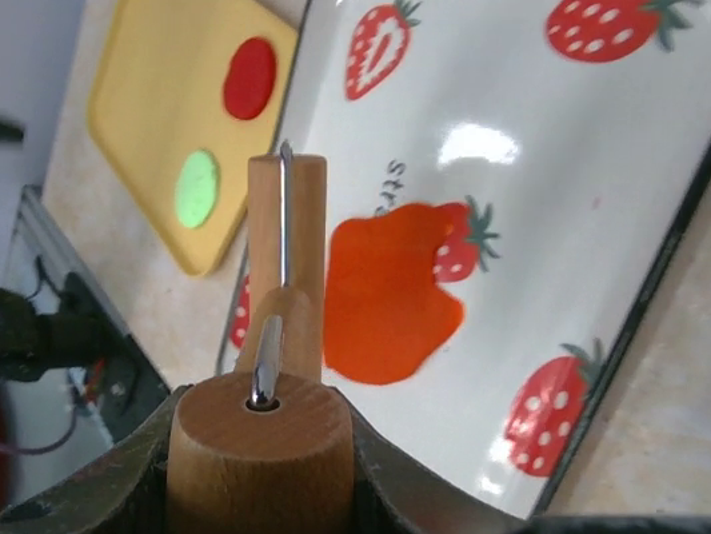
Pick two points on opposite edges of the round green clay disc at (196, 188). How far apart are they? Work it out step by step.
Real size ≈ 6.8 cm
Opposite edges: (196, 151), (196, 227)
Size in the image = 227 − 151 = 76 px
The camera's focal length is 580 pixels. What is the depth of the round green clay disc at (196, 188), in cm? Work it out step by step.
Distance = focal length × real size / size in the image = 580 × 6.8 / 76 = 51.9 cm
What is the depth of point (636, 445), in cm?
27.0
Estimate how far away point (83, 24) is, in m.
0.684
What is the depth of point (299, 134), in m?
0.419
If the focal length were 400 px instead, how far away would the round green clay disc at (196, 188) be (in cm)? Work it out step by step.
Distance = focal length × real size / size in the image = 400 × 6.8 / 76 = 35.8 cm
